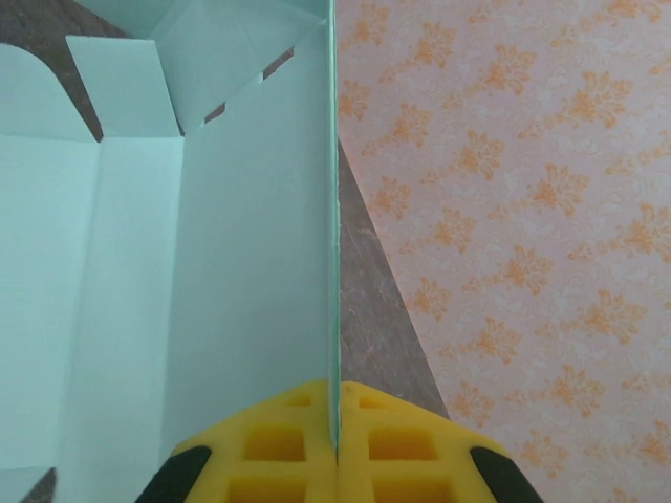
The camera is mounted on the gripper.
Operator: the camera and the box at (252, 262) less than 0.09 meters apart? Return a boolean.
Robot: false
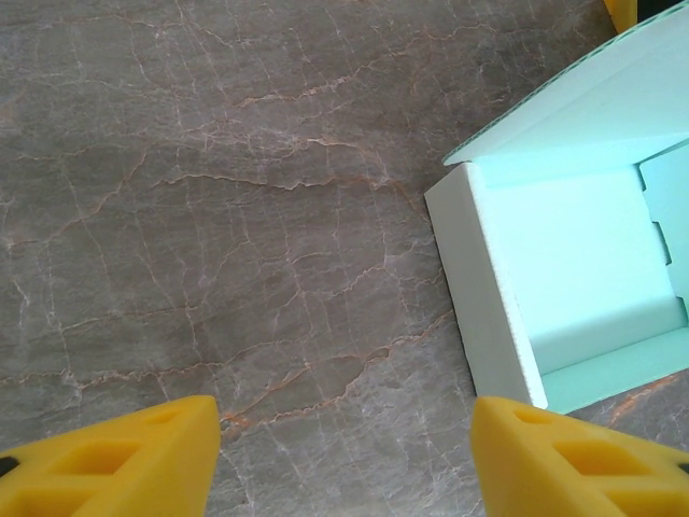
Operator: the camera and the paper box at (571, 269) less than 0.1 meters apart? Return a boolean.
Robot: false
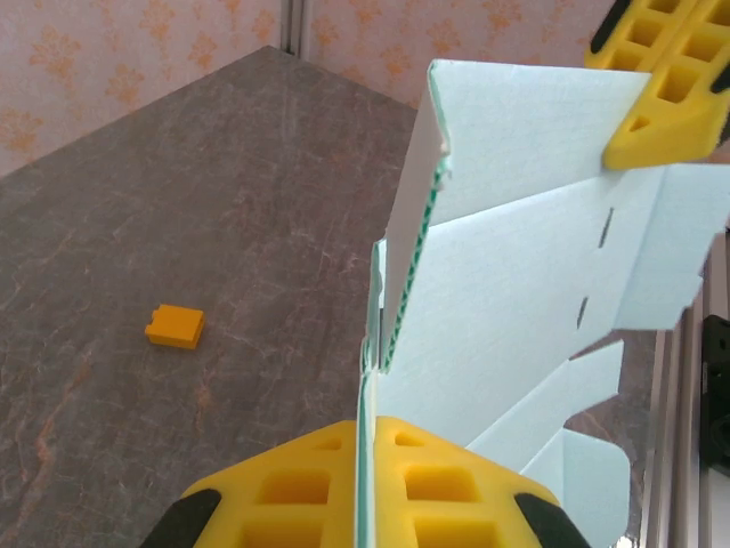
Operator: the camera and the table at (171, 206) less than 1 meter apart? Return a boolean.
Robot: true
